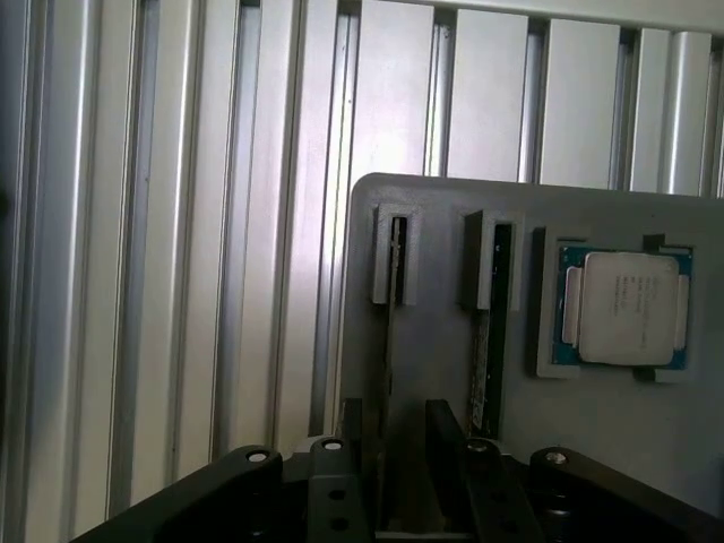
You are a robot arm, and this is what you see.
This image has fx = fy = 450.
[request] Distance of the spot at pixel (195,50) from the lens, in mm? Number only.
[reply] 177
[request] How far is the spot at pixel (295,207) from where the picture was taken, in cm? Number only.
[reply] 18.0
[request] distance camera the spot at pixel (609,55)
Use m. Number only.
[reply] 0.186
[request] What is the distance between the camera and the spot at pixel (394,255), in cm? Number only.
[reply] 15.2
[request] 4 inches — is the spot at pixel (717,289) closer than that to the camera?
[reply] no
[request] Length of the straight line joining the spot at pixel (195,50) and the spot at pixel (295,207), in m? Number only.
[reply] 0.075
